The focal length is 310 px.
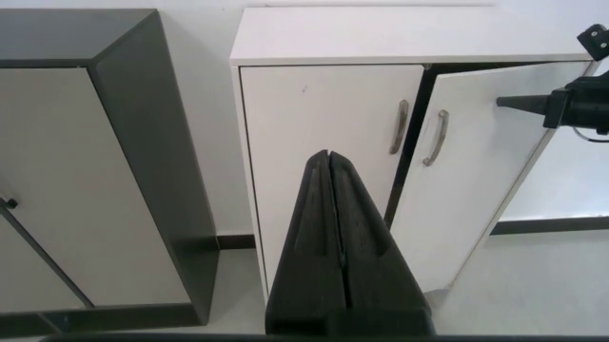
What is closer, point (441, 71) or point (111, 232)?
point (441, 71)

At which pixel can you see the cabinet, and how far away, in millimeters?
(400, 34), 459 millimeters

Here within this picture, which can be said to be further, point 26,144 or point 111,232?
point 111,232

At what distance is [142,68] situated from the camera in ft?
1.67

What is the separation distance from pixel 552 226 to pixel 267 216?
1.14 metres

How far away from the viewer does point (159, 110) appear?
57.2 cm

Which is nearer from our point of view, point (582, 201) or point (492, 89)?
point (492, 89)

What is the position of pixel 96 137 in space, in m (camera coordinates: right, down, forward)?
(-0.286, -0.052, 0.435)

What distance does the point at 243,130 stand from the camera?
1.442 ft

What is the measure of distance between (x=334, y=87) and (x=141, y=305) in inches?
27.71

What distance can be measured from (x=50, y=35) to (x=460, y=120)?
1.958ft

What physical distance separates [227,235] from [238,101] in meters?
0.69

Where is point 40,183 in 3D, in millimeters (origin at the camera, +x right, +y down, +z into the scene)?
(-411, 15, 491)

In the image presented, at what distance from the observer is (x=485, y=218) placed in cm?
62.5

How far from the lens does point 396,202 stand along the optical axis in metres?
0.57

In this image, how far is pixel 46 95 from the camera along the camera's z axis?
39.5cm

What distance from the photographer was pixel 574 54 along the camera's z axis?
411 millimetres

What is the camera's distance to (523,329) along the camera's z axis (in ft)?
2.90
